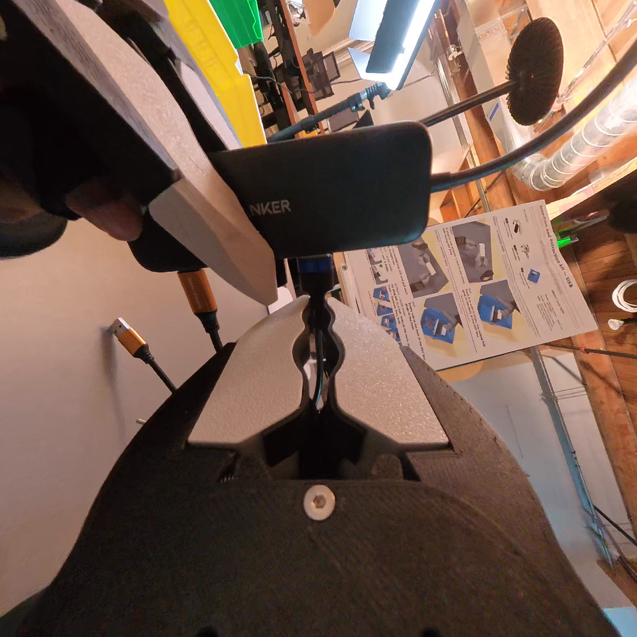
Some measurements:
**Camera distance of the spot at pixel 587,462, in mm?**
3791

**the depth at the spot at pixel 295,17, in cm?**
239.5

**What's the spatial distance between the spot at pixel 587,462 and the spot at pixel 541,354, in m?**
1.556

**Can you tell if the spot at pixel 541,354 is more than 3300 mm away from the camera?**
Yes

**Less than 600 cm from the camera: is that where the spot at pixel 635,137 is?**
Yes

